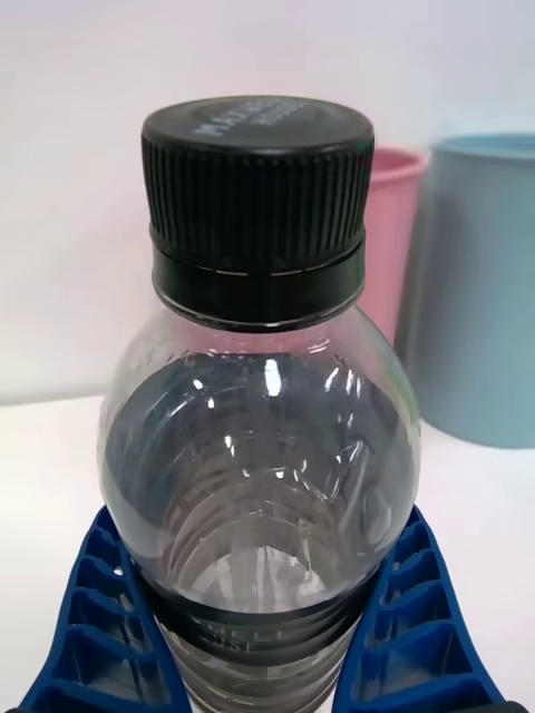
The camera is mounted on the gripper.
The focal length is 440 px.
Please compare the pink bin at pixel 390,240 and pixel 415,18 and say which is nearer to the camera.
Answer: The pink bin at pixel 390,240, by the look of it.
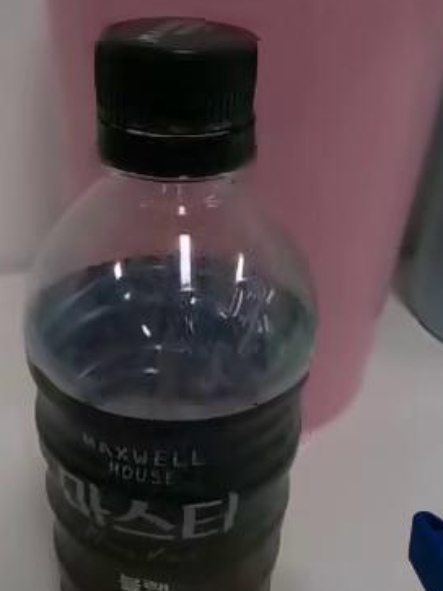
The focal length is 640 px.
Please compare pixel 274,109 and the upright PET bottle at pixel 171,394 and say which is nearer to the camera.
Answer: The upright PET bottle at pixel 171,394, by the look of it.
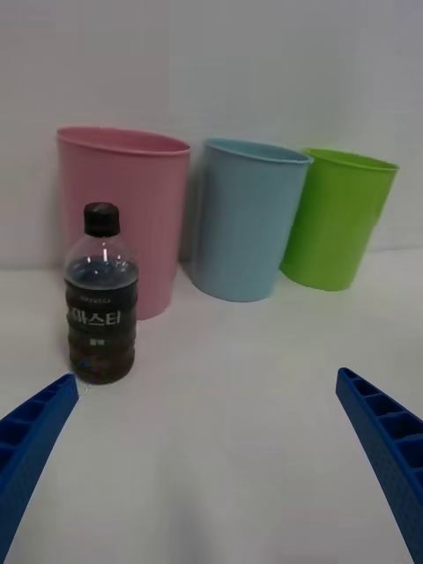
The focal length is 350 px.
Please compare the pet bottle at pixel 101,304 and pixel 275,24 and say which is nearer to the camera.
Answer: The pet bottle at pixel 101,304, by the look of it.
